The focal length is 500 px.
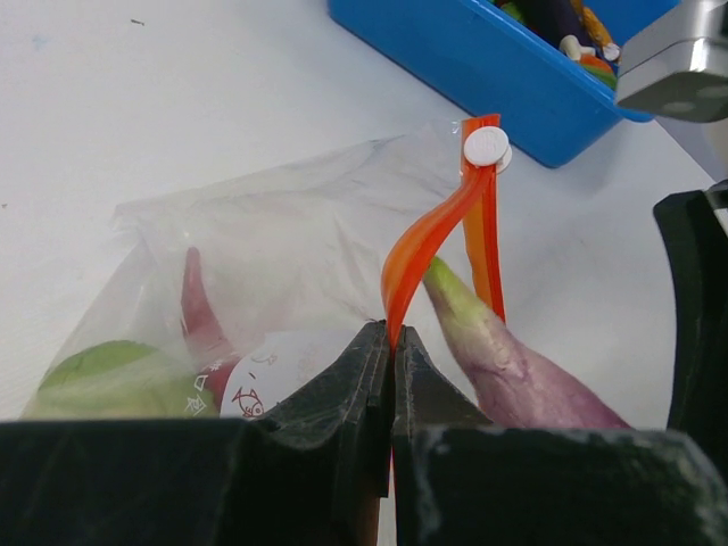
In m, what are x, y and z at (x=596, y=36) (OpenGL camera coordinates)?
(0.301, 0.306, -0.612)

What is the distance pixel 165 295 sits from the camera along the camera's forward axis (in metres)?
0.357

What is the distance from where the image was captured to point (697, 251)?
6.66 inches

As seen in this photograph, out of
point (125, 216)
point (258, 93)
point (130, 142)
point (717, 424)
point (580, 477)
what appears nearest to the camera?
point (580, 477)

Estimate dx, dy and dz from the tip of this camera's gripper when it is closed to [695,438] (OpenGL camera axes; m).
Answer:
(0.112, -0.042, -0.019)

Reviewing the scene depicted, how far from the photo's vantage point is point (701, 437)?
0.551ft

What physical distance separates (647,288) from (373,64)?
393 millimetres

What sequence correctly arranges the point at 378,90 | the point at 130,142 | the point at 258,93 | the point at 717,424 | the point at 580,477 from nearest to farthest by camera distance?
the point at 580,477
the point at 717,424
the point at 130,142
the point at 258,93
the point at 378,90

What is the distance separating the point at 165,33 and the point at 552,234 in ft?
1.423

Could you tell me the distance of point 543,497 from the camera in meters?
0.030

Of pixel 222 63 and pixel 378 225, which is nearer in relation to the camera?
pixel 378 225

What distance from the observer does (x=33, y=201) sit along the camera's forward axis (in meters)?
0.379

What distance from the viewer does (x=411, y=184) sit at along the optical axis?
46.5cm

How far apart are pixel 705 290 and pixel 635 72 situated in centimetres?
8.2

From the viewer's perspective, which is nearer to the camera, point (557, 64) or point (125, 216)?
point (125, 216)

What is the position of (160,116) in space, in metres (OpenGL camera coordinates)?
(-0.175, 0.135, -0.445)

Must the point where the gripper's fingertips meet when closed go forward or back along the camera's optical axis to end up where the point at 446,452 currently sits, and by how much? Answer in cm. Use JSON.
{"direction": "back", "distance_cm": 11.7}

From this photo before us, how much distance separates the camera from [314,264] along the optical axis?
0.396 metres

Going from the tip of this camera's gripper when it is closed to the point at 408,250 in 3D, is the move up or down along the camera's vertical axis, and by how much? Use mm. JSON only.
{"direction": "up", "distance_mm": 25}

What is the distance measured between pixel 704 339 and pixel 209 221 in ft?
1.109

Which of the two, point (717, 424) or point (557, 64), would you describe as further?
point (557, 64)

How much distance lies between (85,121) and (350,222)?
0.755ft

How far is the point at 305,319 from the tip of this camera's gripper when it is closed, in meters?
0.236

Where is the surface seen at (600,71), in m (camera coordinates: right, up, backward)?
(0.275, 0.235, -0.550)

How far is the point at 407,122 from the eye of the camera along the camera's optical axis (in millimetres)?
529

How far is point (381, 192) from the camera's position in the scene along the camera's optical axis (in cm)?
44.6

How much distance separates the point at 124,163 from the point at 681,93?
39.7 cm
